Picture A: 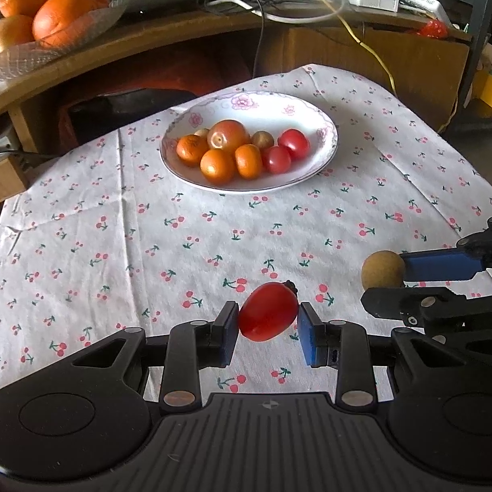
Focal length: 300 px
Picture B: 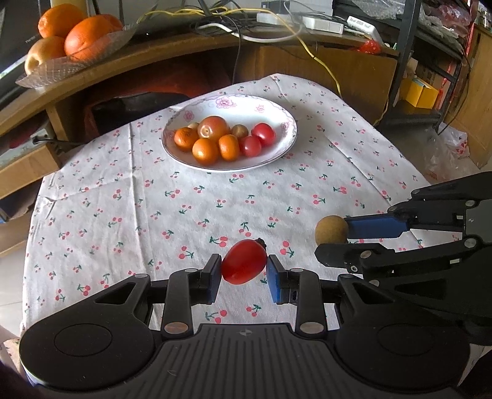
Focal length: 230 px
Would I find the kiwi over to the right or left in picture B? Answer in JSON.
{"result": "right"}
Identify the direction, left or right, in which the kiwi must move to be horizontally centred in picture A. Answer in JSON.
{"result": "left"}
